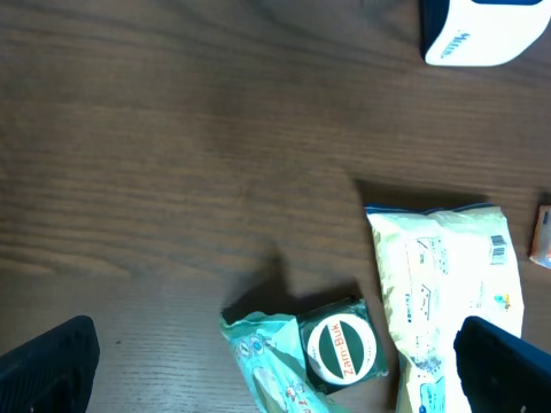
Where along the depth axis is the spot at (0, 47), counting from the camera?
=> The spot at (0, 47) sits about 12.2 inches away.
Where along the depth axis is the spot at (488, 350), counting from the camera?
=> The spot at (488, 350) sits about 3.1 inches away.
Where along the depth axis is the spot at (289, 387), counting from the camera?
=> The spot at (289, 387) sits about 10.2 inches away.
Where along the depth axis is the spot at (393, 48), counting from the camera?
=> The spot at (393, 48) sits about 13.6 inches away.
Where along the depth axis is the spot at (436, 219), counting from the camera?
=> The spot at (436, 219) sits about 11.3 inches away.
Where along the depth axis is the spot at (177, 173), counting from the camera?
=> The spot at (177, 173) sits about 12.5 inches away.
